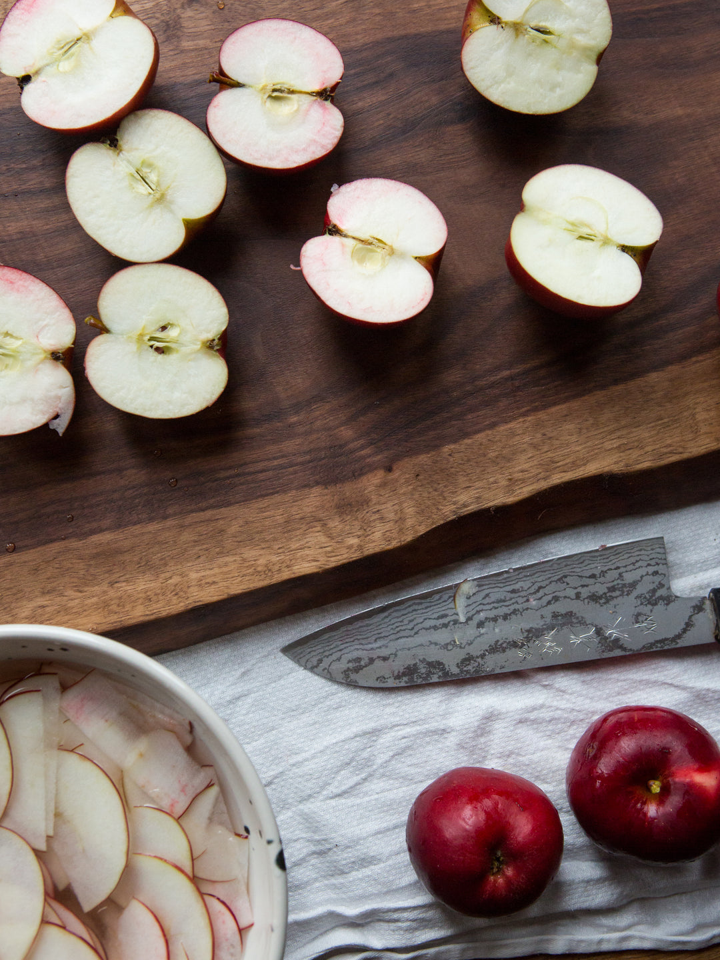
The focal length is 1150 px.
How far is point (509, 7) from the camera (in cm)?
50.8
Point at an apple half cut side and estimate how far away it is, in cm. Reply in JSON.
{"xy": [582, 241], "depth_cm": 50.3}
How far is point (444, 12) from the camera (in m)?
0.53
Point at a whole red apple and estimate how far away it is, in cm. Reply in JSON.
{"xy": [484, 840], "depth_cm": 47.8}
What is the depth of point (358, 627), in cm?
51.4
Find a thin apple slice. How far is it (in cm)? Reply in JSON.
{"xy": [49, 733], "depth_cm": 46.2}
